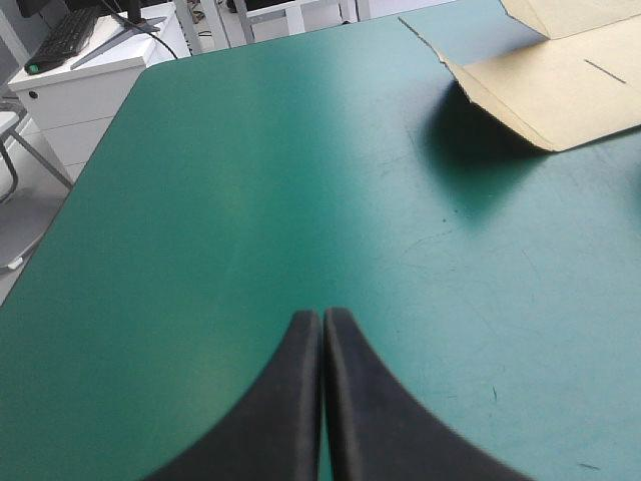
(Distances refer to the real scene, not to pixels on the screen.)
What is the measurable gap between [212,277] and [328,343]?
280 millimetres

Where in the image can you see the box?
(561,81)

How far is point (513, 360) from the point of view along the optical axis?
274 millimetres

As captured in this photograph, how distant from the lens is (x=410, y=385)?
27.5 centimetres

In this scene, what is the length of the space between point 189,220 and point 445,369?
0.244 metres

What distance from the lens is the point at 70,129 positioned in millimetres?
1539

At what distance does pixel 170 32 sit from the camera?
162.6 cm

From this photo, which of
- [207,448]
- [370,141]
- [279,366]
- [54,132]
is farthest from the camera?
[54,132]

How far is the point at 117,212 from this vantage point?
0.451m

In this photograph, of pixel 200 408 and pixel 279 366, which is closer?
pixel 279 366

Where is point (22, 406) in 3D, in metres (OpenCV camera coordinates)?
(-0.185, 0.120, 0.315)

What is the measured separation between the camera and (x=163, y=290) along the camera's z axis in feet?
1.204

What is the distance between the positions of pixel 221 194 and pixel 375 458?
39.4 centimetres

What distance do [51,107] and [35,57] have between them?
0.161 metres

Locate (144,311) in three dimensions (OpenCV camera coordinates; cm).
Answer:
(-12.3, 6.8, 35.5)

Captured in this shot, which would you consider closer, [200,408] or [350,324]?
[350,324]

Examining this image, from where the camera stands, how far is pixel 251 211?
415mm

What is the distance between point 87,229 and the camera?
17.32 inches
